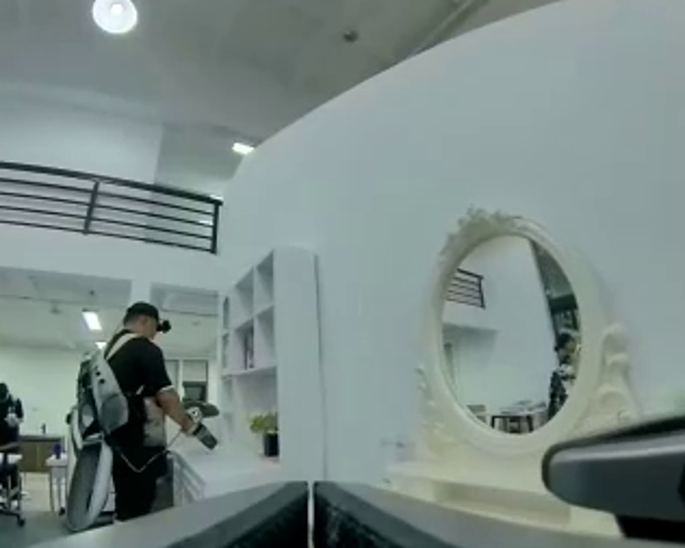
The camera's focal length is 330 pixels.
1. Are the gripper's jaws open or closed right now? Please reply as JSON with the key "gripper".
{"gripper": "closed"}
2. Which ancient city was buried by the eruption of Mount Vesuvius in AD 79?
Pompeii was buried by the eruption of Mount Vesuvius in AD 79.
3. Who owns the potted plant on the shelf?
Can't tell from the photo.
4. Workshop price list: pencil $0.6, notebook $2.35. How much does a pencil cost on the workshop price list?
A pencil costs $0.6.
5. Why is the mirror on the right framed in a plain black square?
The mirror actually has an ornate, cream-coloured oval frame.
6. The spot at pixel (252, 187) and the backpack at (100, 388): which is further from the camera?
The spot at pixel (252, 187) sits farther back.
